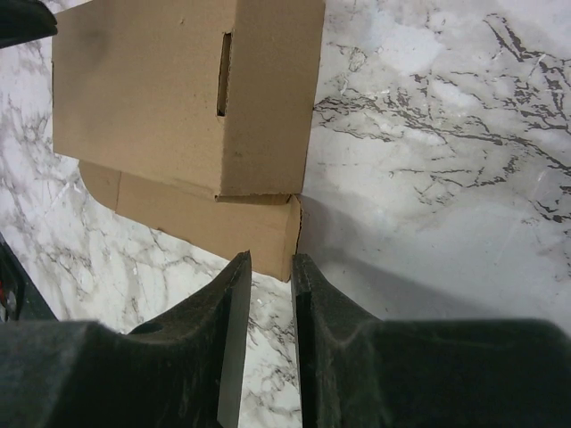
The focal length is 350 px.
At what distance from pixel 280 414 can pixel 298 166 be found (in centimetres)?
14.0

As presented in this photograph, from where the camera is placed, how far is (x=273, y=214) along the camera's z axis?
18.6 cm

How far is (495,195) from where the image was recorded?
0.125 m

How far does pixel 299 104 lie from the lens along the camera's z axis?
161 mm

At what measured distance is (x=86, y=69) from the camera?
0.200 meters

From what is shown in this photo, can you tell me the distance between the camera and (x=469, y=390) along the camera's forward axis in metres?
0.030

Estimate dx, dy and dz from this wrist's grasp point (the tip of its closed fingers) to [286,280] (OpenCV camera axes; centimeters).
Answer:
(0.7, 1.6, 3.6)

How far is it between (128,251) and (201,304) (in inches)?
9.17

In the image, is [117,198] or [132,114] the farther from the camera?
[117,198]

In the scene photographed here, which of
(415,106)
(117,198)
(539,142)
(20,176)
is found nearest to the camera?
(539,142)

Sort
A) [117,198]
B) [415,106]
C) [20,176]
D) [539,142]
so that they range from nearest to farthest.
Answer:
[539,142] → [415,106] → [117,198] → [20,176]

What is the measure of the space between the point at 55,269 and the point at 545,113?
18.57 inches

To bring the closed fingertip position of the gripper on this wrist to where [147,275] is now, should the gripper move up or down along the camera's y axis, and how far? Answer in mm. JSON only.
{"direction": "down", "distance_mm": 30}

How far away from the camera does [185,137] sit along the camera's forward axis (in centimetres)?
14.6

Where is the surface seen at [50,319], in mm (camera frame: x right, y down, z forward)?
(-297, 131, 435)

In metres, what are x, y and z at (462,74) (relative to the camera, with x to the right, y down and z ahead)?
(0.065, -0.052, 0.128)

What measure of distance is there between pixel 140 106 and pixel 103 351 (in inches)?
6.13

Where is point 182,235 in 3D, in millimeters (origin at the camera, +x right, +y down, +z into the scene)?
(-72, 14, 242)

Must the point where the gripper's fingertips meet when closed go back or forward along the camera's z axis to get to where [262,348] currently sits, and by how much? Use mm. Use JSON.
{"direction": "forward", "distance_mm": 54}

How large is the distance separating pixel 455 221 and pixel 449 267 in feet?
0.059

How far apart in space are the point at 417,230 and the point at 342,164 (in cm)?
4.5

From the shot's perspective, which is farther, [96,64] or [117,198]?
[117,198]

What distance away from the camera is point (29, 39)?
155 mm

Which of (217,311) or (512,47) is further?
(512,47)

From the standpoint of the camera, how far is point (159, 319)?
0.080 meters

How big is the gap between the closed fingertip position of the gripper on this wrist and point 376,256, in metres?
0.047

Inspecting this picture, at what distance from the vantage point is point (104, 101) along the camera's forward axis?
7.40 inches
